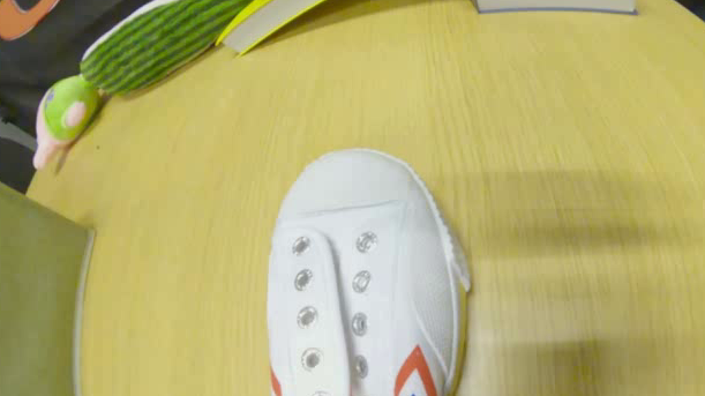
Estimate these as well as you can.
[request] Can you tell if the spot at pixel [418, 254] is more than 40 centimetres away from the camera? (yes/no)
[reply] No.
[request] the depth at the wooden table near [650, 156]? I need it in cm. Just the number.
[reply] 16.9
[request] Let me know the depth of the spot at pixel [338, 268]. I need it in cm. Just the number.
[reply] 15.6
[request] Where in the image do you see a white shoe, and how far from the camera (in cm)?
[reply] [361, 306], 14.2 centimetres
